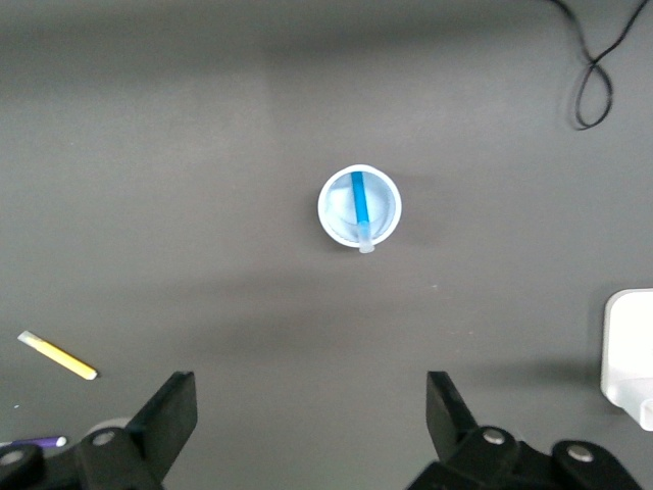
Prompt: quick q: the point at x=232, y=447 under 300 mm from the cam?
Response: No

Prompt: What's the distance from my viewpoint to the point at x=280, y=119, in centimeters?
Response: The depth is 52.2 cm.

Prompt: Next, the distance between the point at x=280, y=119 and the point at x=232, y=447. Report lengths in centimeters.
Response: Best guess: 51.8 cm.

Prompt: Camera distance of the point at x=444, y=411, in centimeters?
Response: 12.3 cm, roughly.

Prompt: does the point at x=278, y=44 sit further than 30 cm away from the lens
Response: Yes

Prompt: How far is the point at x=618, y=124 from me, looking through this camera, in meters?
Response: Close to 0.484 m.

